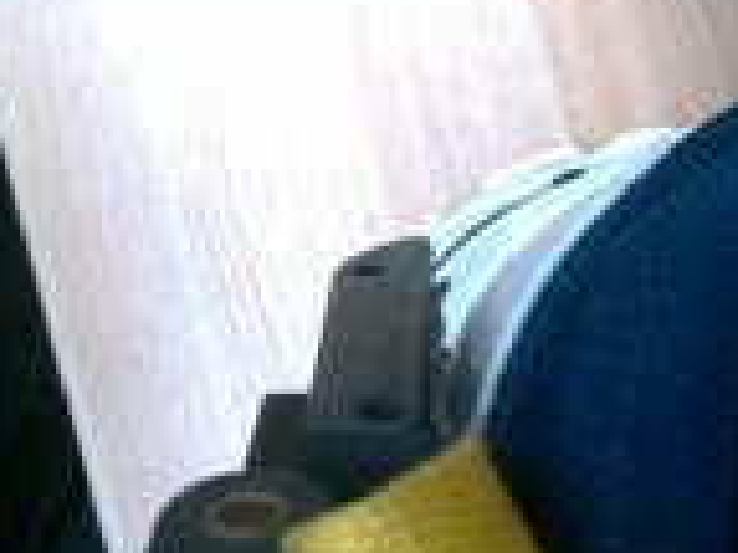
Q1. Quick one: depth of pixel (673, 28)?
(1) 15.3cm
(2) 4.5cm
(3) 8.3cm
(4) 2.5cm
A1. (1)

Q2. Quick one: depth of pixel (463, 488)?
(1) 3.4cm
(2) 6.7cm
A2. (2)

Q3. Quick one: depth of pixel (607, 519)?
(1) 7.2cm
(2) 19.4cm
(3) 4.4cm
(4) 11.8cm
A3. (1)

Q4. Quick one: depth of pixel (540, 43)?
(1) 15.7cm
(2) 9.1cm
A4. (1)

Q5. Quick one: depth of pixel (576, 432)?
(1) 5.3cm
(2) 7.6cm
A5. (2)

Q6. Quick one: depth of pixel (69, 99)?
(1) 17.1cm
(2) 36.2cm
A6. (1)

